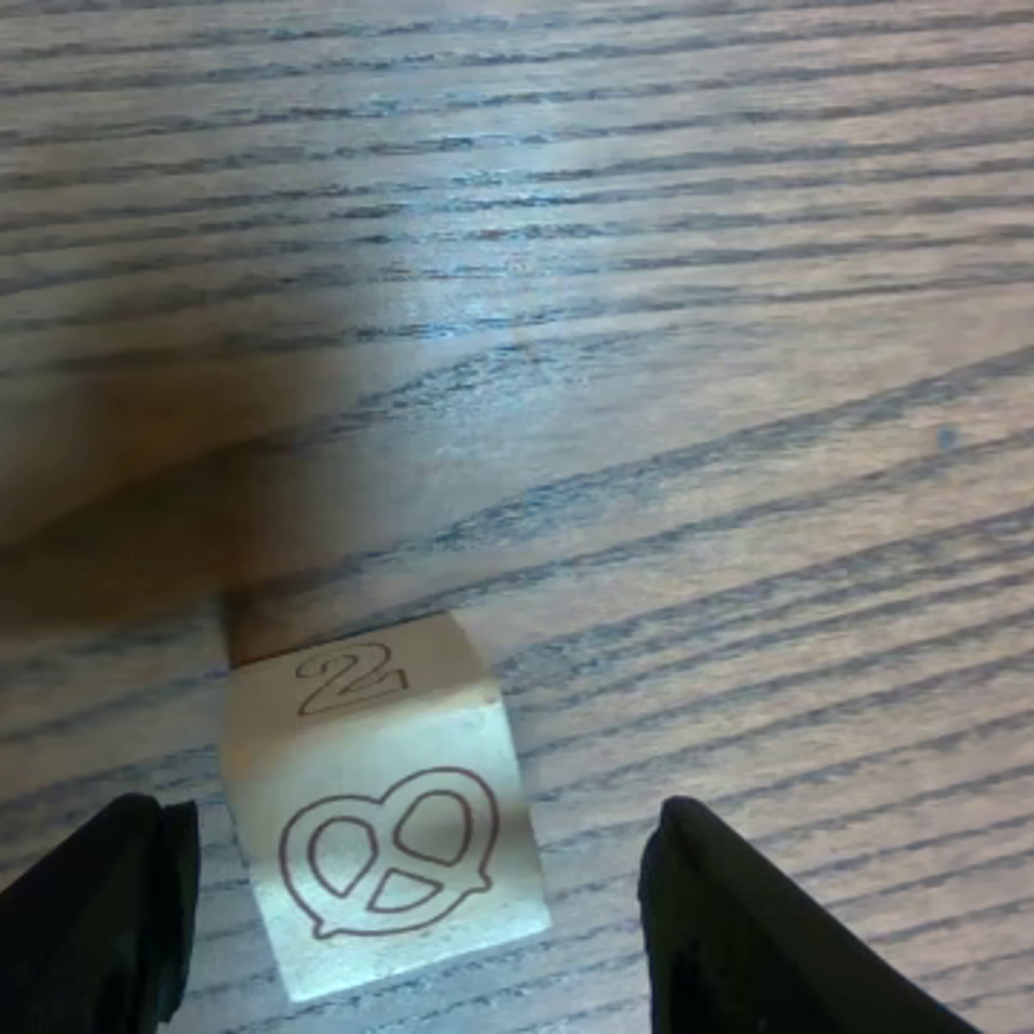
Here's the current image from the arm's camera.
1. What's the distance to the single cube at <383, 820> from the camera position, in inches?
around 4 inches
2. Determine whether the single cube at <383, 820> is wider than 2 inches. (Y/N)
N
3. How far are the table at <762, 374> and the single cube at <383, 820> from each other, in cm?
around 8 centimetres
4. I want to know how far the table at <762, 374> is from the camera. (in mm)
around 125 millimetres
